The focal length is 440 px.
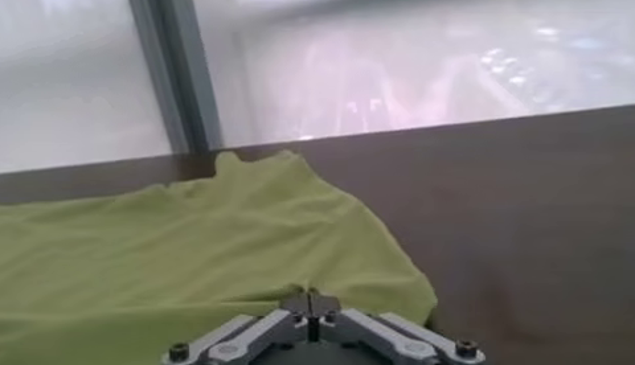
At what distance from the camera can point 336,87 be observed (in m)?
0.719

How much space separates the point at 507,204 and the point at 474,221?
3.7 centimetres

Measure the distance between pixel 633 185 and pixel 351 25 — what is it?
44.6 centimetres

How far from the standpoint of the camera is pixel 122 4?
26.82 inches

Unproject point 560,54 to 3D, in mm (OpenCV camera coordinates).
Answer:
(361, -190, 681)

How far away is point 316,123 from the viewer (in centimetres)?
74.4

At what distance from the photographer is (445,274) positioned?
298 millimetres

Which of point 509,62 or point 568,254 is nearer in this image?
point 568,254

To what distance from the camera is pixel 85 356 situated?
0.242m

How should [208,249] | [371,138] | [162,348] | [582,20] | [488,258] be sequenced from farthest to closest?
[582,20] → [371,138] → [208,249] → [488,258] → [162,348]

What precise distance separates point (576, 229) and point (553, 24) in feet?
1.504

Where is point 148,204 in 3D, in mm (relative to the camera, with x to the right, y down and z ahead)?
(-175, 23, 439)

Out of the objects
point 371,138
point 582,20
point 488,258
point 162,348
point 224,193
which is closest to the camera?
point 162,348

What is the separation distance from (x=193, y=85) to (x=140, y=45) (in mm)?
108

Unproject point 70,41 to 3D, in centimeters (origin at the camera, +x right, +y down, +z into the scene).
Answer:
(-41.0, -23.4, 70.2)

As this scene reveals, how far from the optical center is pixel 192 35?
691 mm

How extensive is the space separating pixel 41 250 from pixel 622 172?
0.521 m

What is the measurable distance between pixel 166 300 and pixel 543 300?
0.244 metres

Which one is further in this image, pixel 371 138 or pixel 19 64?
pixel 19 64

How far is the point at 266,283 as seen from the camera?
12.01 inches

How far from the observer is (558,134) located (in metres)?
0.472

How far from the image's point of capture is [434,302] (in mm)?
263
